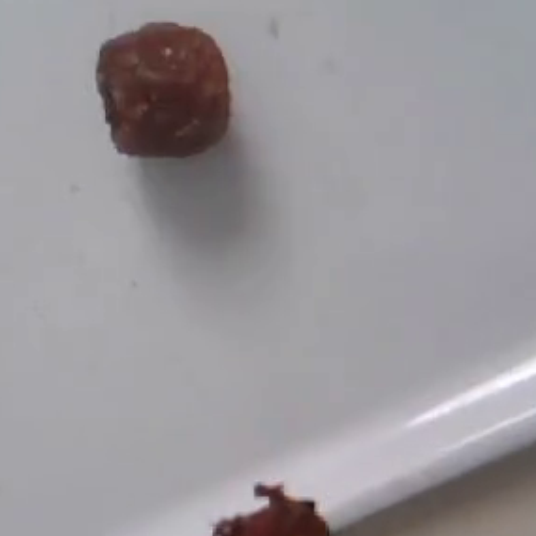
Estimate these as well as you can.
Input: Can you tell me whether the wrinkled reddish-brown date at [160, 74] or the white tray at [486, 215] is closer to the camera?
Output: It looks like the wrinkled reddish-brown date is nearer.
Input: I'm about to grab the wrinkled reddish-brown date at [160, 74]. How wide is it?
Output: Looks like 25 millimeters.
